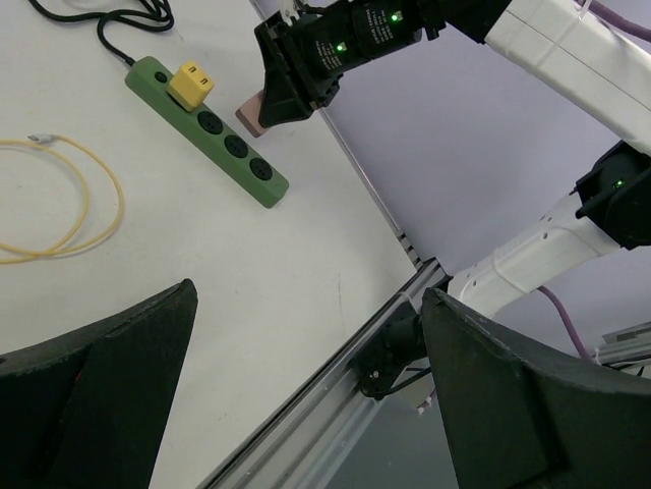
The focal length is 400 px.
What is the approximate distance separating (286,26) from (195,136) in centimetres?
20.9

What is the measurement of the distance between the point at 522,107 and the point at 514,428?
2.351 ft

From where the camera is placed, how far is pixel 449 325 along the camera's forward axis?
0.118 meters

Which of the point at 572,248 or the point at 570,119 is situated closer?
the point at 572,248

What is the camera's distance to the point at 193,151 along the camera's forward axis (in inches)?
20.77

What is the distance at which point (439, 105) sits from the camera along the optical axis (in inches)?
29.22

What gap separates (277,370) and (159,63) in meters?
0.416

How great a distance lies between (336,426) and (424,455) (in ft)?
0.575

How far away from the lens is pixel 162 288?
1.366 feet

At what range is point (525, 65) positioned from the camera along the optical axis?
0.332 meters

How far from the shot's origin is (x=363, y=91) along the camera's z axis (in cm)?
81.4

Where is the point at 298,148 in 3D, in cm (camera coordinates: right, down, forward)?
(-4.4, -17.2, 69.4)

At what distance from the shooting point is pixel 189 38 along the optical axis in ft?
2.041

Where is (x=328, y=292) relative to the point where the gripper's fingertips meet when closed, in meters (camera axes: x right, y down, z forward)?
(0.012, 0.050, 0.438)

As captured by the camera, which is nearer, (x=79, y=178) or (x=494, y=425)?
(x=494, y=425)

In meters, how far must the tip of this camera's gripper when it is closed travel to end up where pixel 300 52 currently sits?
0.316

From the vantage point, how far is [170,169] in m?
0.489

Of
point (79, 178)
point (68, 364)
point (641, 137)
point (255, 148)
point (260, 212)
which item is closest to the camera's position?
point (68, 364)

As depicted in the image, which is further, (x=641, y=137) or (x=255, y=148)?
(x=255, y=148)

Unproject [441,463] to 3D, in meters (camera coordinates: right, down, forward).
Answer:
(0.177, 0.323, 0.591)

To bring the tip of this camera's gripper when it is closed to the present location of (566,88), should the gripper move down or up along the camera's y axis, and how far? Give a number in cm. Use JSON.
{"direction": "up", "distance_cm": 15.1}

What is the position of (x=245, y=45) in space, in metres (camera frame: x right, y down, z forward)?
(-0.143, -0.367, 0.720)

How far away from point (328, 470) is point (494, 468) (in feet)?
1.398

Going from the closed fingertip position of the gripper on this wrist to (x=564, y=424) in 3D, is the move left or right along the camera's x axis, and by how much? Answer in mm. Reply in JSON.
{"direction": "right", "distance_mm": 44}

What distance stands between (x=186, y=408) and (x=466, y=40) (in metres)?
0.703

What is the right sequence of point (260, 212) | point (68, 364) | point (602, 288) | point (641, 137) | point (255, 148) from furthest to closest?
point (602, 288)
point (255, 148)
point (260, 212)
point (641, 137)
point (68, 364)

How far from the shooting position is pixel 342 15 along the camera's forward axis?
1.185 feet
